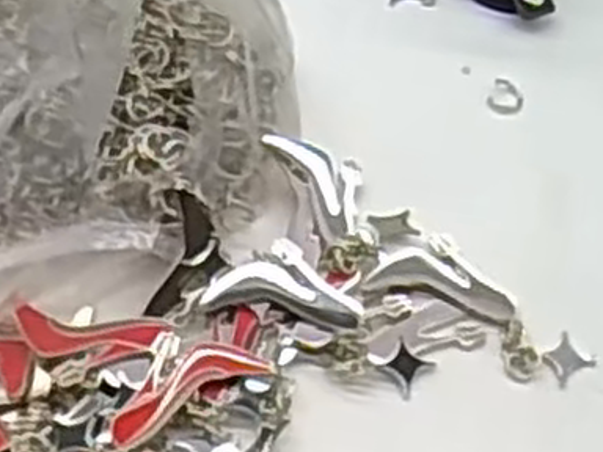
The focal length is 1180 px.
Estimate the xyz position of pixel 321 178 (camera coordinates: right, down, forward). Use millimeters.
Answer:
(6, -16, 385)

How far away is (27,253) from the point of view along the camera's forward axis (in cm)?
33.8

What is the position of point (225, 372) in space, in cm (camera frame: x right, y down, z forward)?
(-2.2, 4.2, 34.1)

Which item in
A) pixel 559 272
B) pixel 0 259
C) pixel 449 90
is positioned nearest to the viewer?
pixel 0 259

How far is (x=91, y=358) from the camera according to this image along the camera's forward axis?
1.130ft

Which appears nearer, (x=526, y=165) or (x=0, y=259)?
(x=0, y=259)

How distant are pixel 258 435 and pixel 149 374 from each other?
0.035 metres

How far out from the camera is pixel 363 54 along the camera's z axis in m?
0.426

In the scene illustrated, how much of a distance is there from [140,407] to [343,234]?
0.084m

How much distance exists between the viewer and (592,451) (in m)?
0.334

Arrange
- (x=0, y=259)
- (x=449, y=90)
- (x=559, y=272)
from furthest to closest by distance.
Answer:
(x=449, y=90), (x=559, y=272), (x=0, y=259)

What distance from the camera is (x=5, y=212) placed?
376 mm

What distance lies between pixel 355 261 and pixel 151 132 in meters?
0.075

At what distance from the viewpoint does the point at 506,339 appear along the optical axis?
1.168 ft

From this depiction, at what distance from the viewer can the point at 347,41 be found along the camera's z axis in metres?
0.429

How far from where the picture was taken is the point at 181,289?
36.1 centimetres

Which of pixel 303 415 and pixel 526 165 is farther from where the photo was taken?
pixel 526 165

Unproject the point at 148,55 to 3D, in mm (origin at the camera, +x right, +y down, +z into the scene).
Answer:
(-50, -56, 393)

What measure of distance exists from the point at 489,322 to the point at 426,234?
36 millimetres

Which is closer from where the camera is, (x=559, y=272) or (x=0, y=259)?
(x=0, y=259)

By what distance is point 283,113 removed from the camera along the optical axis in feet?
1.277

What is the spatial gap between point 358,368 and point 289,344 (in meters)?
0.022

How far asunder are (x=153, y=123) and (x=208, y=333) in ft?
0.234
